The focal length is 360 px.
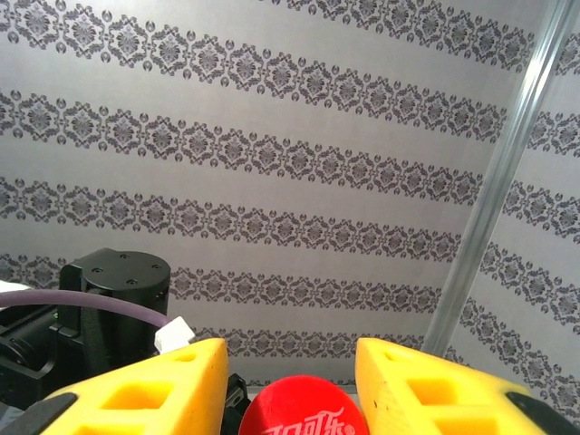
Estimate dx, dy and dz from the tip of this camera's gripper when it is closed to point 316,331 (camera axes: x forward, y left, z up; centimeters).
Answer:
(69.4, -5.8, -20.7)

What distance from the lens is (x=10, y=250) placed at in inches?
23.30

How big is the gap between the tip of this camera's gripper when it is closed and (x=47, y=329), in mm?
269

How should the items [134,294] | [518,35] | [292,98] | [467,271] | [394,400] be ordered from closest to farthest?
[394,400]
[134,294]
[292,98]
[518,35]
[467,271]

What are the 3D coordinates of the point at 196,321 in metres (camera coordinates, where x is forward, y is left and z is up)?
(0.712, 0.188, -0.200)

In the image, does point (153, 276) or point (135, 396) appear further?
point (153, 276)

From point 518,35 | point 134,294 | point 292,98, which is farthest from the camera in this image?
point 518,35

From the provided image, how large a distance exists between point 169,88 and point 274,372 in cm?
62.3

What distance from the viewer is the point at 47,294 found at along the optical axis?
18.9 cm

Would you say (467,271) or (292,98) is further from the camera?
(467,271)

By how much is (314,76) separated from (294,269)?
14.31 inches

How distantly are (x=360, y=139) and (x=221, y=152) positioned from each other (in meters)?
0.253

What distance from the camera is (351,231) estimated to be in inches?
28.25

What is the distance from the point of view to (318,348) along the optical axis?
805 mm

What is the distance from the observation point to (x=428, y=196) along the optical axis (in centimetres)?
72.7

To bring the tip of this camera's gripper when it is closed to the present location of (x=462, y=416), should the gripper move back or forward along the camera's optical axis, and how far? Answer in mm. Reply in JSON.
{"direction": "back", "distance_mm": 36}

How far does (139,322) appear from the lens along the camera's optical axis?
23.1 cm

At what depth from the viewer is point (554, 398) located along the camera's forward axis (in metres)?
0.596

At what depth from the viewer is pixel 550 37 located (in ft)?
2.106

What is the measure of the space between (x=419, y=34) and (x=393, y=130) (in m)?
0.164

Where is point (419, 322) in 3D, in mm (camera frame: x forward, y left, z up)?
(842, -306, -239)

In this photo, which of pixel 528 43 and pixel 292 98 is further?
pixel 528 43

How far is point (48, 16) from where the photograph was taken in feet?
1.633

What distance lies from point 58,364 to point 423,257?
0.696m

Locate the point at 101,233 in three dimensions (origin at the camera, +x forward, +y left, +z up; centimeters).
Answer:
(61.5, 32.8, -2.1)

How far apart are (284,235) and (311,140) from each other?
18.6cm

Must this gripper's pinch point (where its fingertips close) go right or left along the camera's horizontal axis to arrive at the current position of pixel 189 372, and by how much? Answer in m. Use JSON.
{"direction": "left", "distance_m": 0.021}
